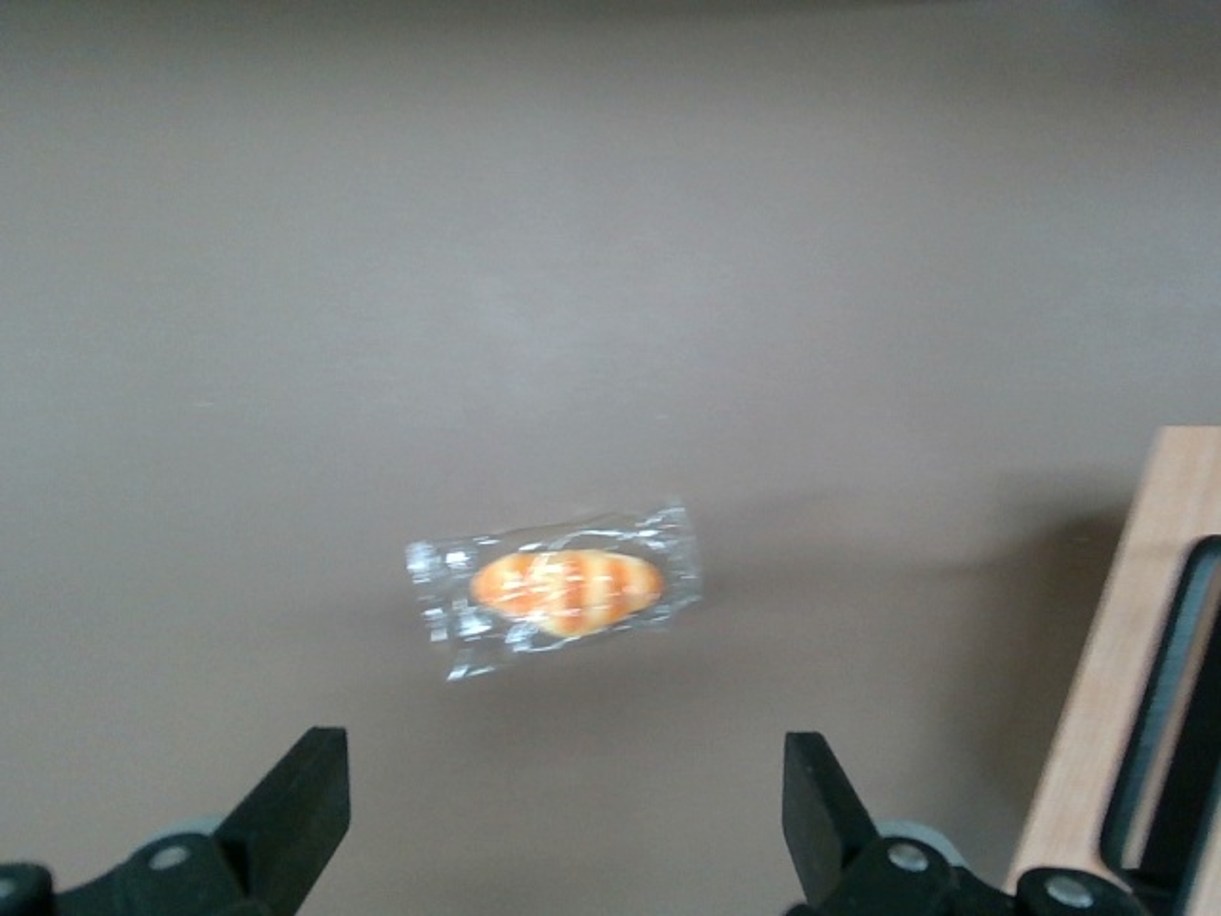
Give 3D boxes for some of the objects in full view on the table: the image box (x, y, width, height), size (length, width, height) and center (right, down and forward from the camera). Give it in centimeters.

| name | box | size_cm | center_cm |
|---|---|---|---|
| plastic wrapped bread | [406, 504, 294, 175] | [20.7, 10.0, 2.7] | [-3.6, 9.6, 54.1] |

